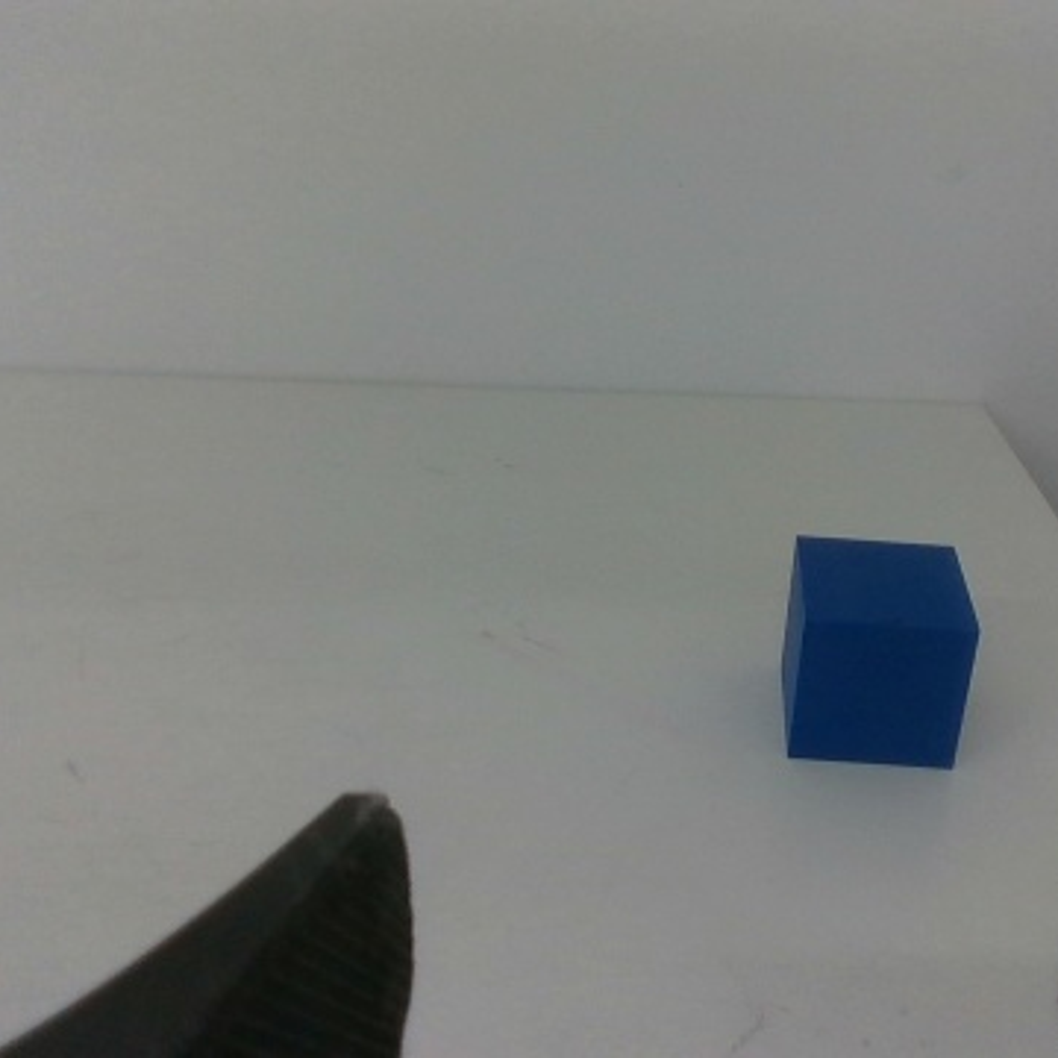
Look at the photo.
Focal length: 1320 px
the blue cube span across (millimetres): 52
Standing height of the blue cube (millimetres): 51
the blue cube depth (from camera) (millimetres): 369
